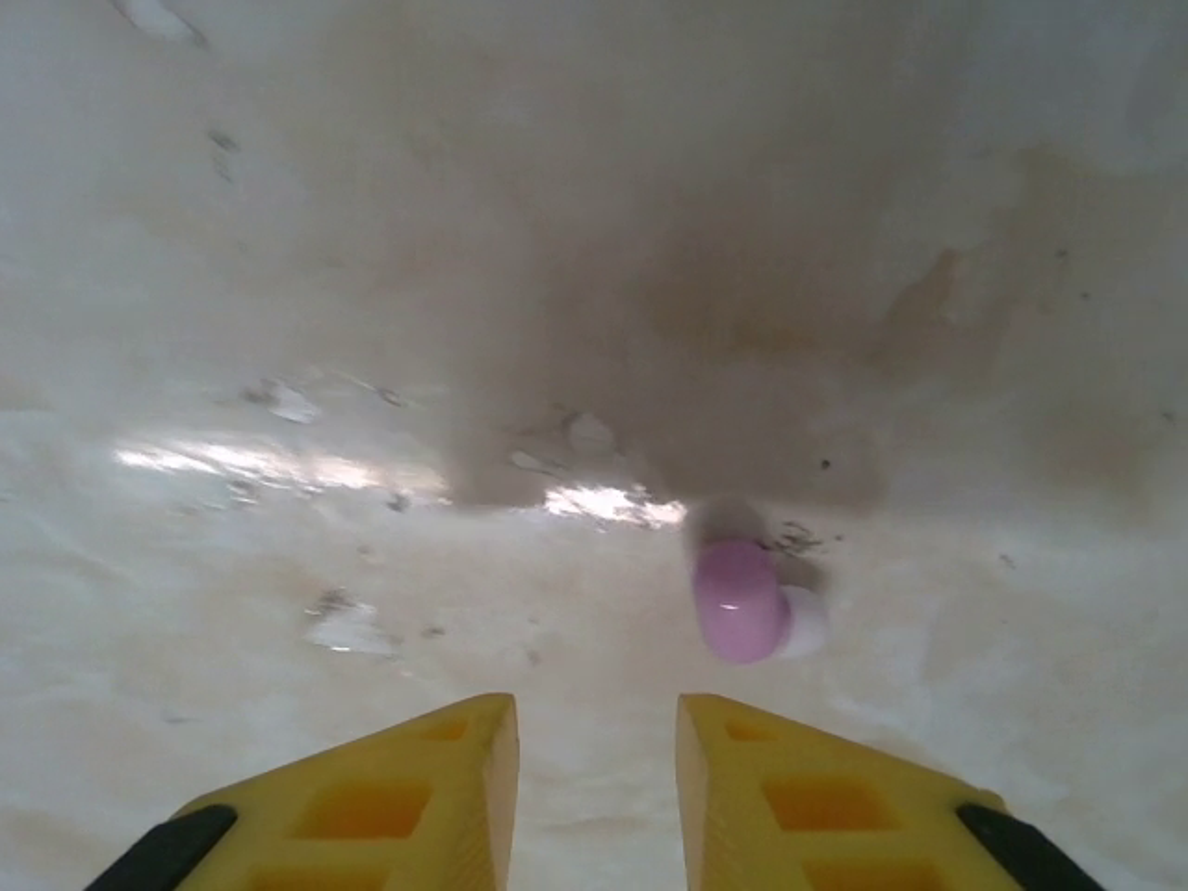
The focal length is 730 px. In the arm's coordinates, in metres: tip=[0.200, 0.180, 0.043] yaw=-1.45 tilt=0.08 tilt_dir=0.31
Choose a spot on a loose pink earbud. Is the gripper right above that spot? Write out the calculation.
Loose pink earbud: at (737, 598)
Where the gripper would land: (600, 578)
Offset right in the picture ≈ 0.022 m
Offset up in the picture ≈ 0.002 m
Picture right, in the arm's axes = (cos(yaw), sin(yaw)) = (cos(-1.45), sin(-1.45)) = (0.121, -0.993)
Picture up, in the arm's axes = (-sin(yaw), cos(yaw)) = (0.993, 0.121)
Move = offset right × picture right + offset up × picture up = 0.022 × (0.121, -0.993) + 0.002 × (0.993, 0.121) = (0.005, -0.022) m
Target = tip + move = (0.200, 0.180) + (0.005, -0.022) = (0.205, 0.158) m
Length of the move = √(0.005² + (-0.022)²) = 0.023 m
Lined up (within 0.02 m)? 0.023 ≥ 0.02, so no
